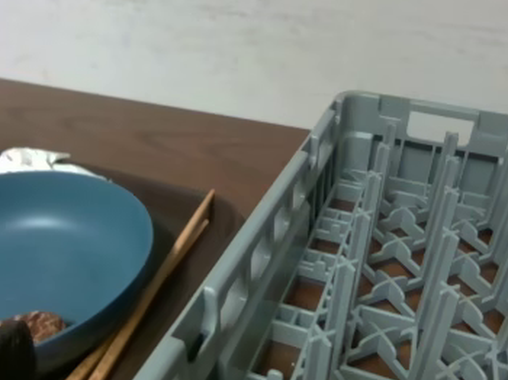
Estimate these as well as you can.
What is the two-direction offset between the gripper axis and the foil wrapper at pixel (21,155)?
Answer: 25 centimeters left and 9 centimeters down.
